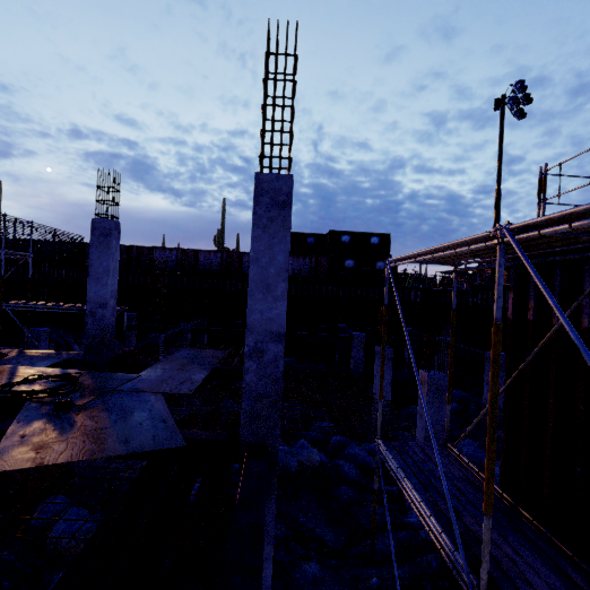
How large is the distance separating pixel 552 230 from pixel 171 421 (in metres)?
5.96

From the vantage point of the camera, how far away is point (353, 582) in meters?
7.22

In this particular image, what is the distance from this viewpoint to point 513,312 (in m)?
6.22

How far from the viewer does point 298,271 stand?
3270 cm

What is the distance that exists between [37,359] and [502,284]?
11.5 meters

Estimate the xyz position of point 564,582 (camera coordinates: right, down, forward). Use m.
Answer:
(3.11, 3.32, 4.32)

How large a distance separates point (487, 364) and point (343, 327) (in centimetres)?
1073

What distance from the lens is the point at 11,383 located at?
739cm

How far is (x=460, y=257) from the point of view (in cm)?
681

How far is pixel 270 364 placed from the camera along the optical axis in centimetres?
554

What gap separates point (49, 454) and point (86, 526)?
572 cm

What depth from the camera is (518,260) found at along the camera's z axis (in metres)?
6.20

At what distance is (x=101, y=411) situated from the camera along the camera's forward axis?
6.41 meters

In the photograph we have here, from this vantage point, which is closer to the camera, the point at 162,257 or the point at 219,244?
the point at 162,257

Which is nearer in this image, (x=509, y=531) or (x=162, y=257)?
(x=509, y=531)

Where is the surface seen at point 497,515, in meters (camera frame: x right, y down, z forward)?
(3.02, 3.30, 5.55)

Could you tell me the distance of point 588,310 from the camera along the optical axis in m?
4.74

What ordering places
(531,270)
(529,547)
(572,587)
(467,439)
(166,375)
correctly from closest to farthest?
(531,270)
(572,587)
(529,547)
(166,375)
(467,439)

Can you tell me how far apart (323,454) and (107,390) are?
940 cm

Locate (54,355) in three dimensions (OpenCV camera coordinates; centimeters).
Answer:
(-728, 183, 1080)

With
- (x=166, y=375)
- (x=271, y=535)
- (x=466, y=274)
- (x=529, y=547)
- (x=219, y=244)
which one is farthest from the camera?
(x=466, y=274)

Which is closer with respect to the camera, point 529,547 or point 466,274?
point 529,547

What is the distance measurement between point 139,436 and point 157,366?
482 centimetres
